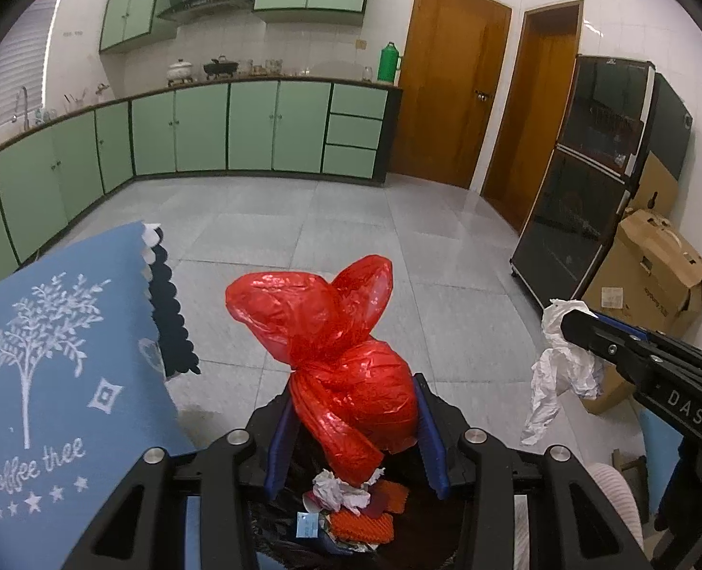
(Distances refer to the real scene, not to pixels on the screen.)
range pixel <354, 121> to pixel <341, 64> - 0.72 m
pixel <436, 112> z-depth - 2.16 m
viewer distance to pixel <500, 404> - 0.74 m
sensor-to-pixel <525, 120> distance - 1.96 m
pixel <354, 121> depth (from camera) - 1.76 m
